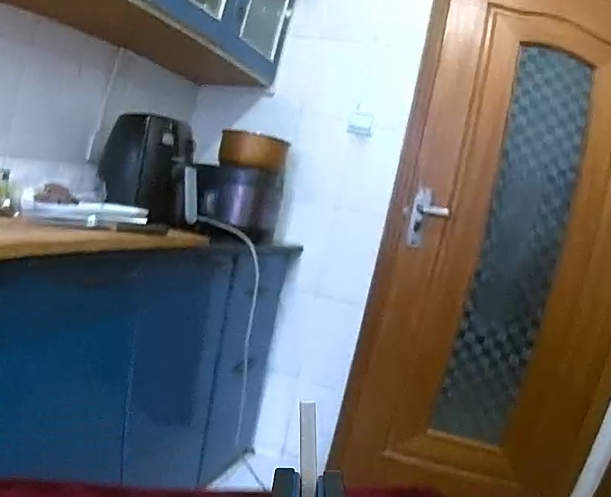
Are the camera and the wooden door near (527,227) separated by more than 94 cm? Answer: yes
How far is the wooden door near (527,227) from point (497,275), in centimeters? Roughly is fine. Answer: 18 cm
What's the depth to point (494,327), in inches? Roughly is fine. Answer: 54 in
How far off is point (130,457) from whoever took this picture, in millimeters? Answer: 950 mm
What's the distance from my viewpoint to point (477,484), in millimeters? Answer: 1375 mm
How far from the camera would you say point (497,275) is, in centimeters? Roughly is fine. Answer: 137 cm
